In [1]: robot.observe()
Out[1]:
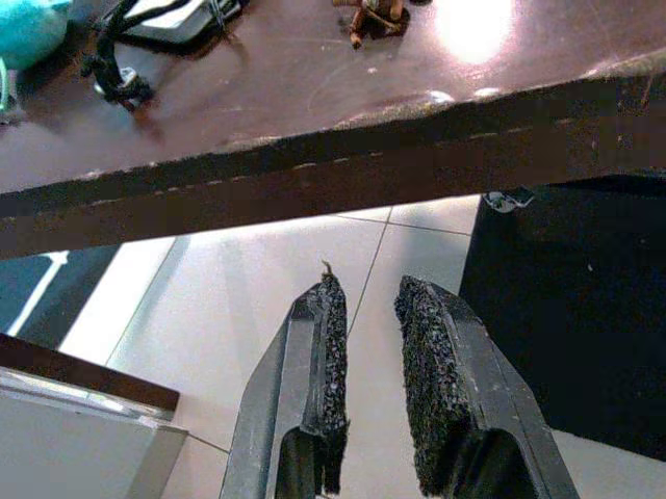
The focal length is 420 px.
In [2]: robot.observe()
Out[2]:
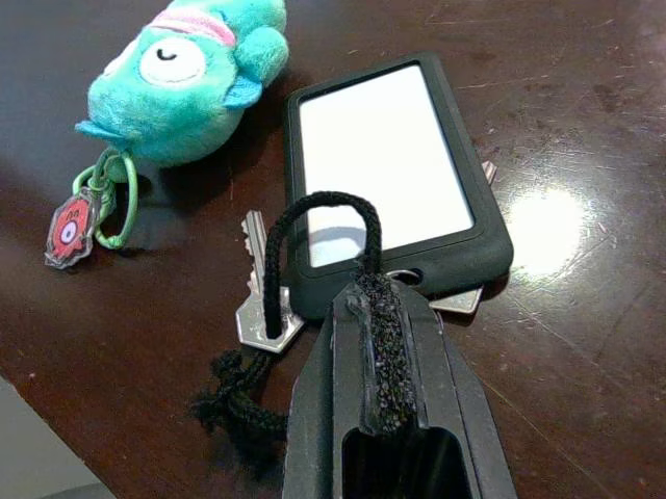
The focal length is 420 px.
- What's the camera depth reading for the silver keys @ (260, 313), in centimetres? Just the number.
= 12.8
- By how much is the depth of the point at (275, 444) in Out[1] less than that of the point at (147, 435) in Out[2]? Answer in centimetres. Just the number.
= 5.9
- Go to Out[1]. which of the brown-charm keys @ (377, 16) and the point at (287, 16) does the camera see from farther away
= point at (287, 16)
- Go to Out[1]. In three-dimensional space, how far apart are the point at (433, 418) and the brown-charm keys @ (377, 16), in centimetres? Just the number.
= 15.7
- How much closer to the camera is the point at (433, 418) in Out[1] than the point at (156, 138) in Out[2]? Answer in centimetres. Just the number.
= 7.9
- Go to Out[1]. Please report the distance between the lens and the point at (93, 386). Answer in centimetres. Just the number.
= 75.0
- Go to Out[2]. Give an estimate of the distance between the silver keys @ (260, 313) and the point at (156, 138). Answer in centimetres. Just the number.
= 7.7
